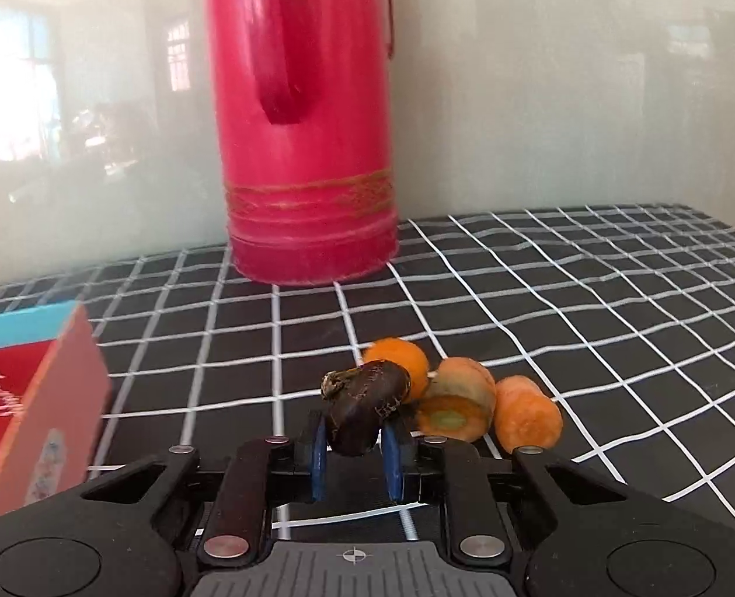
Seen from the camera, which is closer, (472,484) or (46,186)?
(472,484)

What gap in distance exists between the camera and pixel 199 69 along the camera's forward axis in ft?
1.185

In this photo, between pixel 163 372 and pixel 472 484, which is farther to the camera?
pixel 163 372

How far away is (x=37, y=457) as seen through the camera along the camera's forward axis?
0.119 metres

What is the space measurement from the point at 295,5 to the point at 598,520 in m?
0.293

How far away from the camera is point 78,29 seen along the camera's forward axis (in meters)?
0.308

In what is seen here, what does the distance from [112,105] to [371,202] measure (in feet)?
0.944

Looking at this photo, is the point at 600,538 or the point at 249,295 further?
the point at 249,295

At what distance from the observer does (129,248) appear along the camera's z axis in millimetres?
417

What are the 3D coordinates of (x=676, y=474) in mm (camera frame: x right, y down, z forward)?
(138, 76, 145)

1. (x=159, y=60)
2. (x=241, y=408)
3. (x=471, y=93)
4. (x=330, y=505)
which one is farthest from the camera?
(x=471, y=93)

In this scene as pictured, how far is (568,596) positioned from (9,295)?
0.504 meters

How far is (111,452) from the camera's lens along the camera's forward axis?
17.5cm

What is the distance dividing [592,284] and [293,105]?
253 millimetres

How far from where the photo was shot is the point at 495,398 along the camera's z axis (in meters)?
0.173

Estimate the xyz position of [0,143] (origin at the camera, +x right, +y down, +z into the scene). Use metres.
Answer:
(-0.403, -0.178, 0.331)

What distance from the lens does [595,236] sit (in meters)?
0.401

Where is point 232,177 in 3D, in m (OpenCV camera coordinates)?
(-0.102, -0.093, 0.312)

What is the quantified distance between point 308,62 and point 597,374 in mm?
257

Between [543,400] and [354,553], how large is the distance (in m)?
0.131

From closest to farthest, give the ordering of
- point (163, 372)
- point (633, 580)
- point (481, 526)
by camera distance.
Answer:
1. point (633, 580)
2. point (481, 526)
3. point (163, 372)

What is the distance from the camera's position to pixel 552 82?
43.1cm

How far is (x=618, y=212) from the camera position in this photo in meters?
0.472
